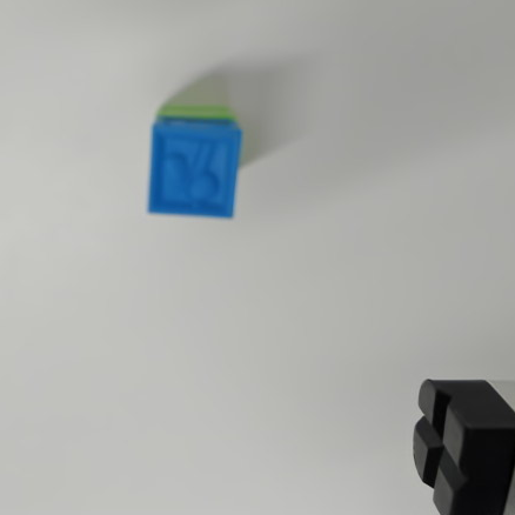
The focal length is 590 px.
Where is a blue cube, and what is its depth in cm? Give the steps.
Location: (196, 151)
Opposite edges: (152, 164), (237, 169)
Apparent size = sqrt((237 - 152)**2 + (169 - 164)**2) = 85 px
True size ~ 5.1 cm
Depth = focal length * true size / apparent size = 590 * 5.1 / 85 = 35.4 cm
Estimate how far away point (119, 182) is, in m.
0.468
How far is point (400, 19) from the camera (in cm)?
43.2
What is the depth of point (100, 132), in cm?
45.7
